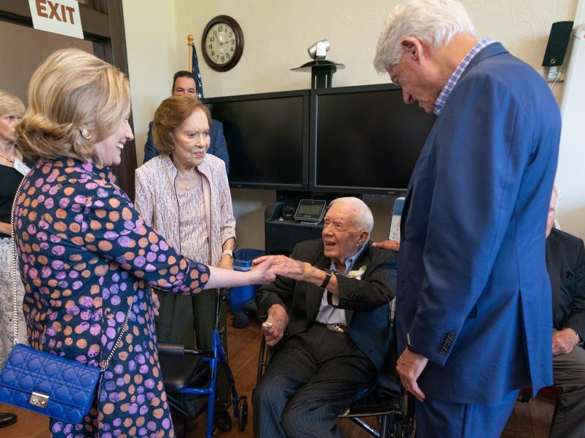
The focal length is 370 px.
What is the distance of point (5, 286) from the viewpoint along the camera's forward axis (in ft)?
6.76

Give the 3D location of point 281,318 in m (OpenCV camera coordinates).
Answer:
(-0.05, 0.45, 1.67)

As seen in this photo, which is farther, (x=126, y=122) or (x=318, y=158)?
(x=318, y=158)

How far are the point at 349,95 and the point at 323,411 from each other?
80.0 inches

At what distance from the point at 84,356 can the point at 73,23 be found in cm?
265

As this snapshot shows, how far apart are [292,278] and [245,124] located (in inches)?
72.6

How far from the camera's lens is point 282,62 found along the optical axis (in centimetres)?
316

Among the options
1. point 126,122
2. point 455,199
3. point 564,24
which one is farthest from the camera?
point 564,24

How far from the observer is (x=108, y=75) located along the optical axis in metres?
0.92

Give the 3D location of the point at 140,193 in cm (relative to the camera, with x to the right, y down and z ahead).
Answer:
(-70, -12, 166)

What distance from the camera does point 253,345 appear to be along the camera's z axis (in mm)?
2783

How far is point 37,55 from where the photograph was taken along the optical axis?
3863 millimetres

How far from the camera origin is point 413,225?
39.4 inches

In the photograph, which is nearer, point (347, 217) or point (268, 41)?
point (347, 217)

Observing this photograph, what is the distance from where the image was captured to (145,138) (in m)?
3.40

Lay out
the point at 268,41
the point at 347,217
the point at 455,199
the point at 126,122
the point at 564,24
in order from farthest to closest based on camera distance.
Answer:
the point at 268,41 → the point at 564,24 → the point at 347,217 → the point at 126,122 → the point at 455,199

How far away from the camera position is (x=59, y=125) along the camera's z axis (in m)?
0.86

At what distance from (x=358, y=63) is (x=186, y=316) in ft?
7.45

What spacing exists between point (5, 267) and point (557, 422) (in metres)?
2.92

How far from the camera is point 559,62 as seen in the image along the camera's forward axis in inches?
93.0

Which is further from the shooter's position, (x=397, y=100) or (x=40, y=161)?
(x=397, y=100)

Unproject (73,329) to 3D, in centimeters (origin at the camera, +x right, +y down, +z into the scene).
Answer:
(-57, 29, 92)

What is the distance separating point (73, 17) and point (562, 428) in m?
3.76
